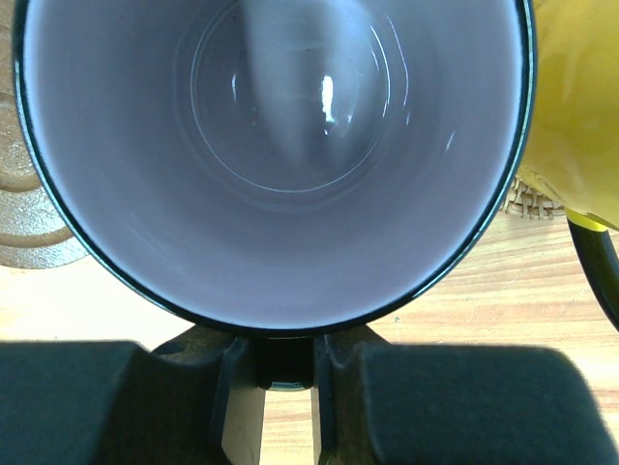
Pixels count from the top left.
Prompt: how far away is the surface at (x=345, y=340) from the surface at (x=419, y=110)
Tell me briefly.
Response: About 6.8 cm apart.

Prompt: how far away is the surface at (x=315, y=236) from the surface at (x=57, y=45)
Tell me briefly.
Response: About 7.2 cm apart.

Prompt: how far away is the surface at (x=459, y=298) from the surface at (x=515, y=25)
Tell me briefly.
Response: About 13.7 cm apart.

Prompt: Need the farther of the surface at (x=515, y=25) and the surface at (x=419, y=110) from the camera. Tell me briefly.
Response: The surface at (x=419, y=110) is farther.

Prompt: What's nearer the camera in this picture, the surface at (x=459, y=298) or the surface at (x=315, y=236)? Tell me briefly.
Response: It looks like the surface at (x=315, y=236) is nearer.

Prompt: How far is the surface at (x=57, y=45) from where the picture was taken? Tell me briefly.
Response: Looks like 7.3 cm.

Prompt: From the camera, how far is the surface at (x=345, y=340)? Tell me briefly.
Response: Somewhere near 8.0 cm.

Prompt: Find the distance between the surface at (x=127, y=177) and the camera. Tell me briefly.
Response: The camera is 8.8 cm from the surface at (x=127, y=177).

